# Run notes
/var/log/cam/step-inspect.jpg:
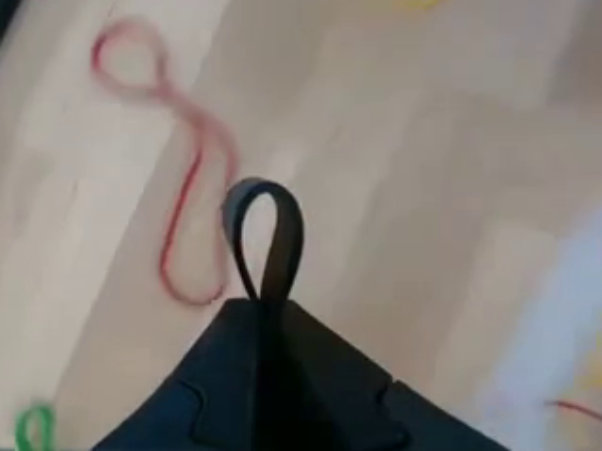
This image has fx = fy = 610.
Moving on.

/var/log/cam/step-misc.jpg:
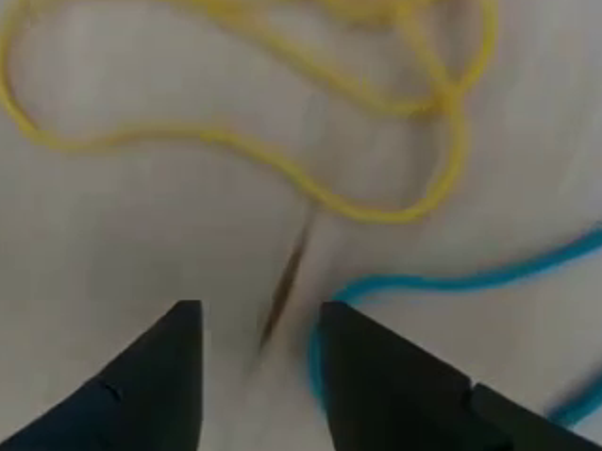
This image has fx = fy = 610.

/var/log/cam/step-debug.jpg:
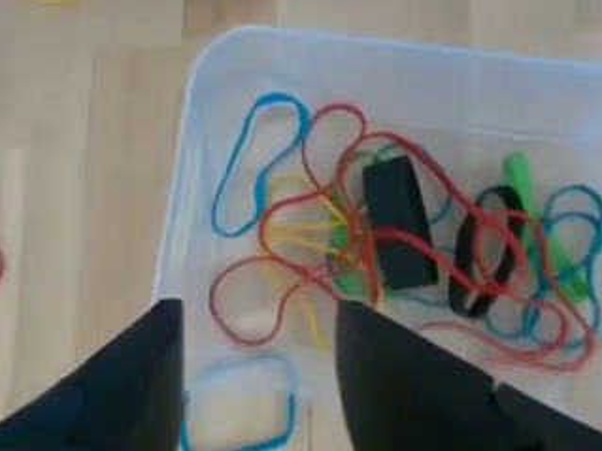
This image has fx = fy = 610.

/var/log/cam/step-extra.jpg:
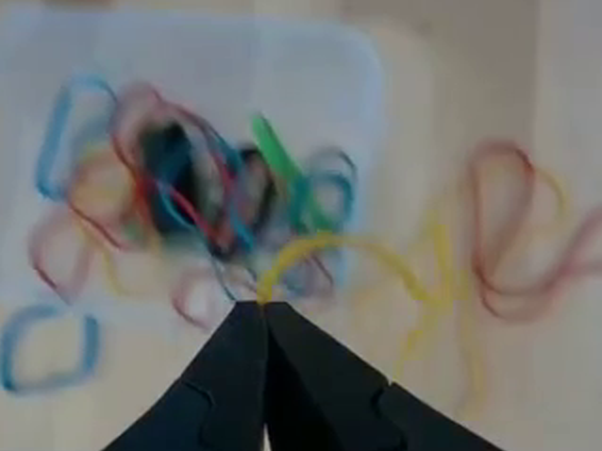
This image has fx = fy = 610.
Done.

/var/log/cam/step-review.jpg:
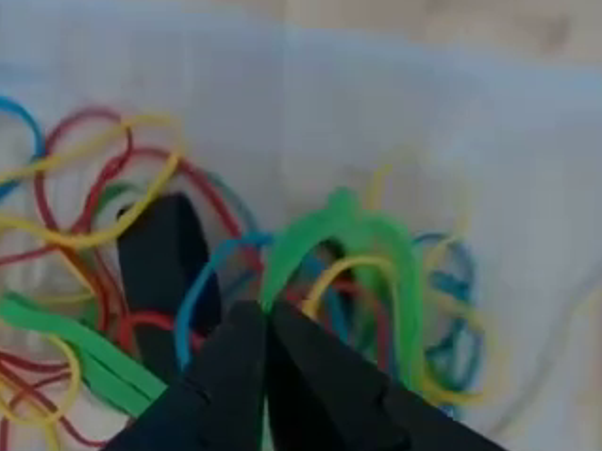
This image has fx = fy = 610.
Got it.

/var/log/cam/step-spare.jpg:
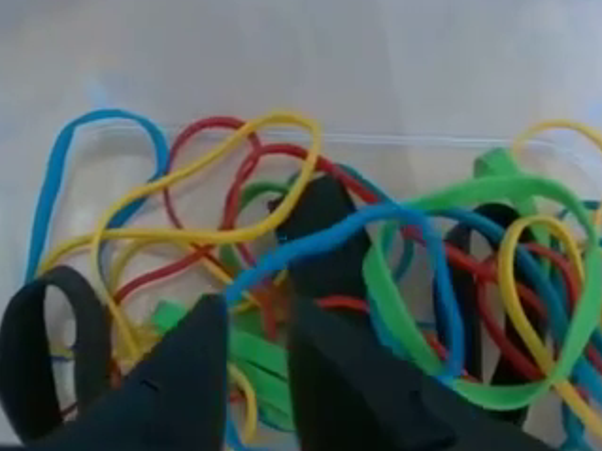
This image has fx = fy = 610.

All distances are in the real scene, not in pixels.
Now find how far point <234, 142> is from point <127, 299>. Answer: Best guess: 56 mm.
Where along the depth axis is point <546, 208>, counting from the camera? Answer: Its depth is about 190 mm.
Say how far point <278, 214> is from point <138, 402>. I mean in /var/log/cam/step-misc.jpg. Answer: It's about 51 mm.
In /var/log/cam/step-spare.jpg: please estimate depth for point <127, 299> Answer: The depth is 164 mm.
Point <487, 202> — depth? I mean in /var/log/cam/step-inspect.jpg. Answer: About 262 mm.
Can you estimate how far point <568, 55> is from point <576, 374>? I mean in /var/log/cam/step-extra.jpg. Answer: Just about 148 mm.
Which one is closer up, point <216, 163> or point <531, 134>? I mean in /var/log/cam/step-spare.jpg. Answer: Pretty sure it's point <216, 163>.
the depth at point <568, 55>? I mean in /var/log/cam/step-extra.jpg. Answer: It's about 317 mm away.
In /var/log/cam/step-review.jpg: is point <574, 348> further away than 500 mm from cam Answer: No
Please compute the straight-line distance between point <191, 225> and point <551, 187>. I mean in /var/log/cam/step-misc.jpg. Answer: 64 mm
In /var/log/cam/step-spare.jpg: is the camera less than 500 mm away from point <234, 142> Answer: Yes
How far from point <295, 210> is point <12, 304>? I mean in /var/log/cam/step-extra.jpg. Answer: Straight line: 172 mm.
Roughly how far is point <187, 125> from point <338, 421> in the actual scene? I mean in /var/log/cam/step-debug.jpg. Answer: Straight line: 163 mm.
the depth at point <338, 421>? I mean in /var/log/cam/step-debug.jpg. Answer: Depth: 303 mm.
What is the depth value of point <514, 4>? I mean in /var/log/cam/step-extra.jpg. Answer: Close to 325 mm.
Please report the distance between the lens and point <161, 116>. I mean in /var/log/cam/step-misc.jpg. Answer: 103 mm.
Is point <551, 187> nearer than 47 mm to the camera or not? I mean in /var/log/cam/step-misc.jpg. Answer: No
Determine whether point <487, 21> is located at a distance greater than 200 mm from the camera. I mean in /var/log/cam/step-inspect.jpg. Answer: Yes
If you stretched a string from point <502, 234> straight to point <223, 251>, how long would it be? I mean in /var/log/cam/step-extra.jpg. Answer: Just about 133 mm.
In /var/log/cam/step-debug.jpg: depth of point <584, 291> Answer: It's about 305 mm away.
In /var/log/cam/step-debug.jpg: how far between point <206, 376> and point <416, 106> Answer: Roughly 166 mm.
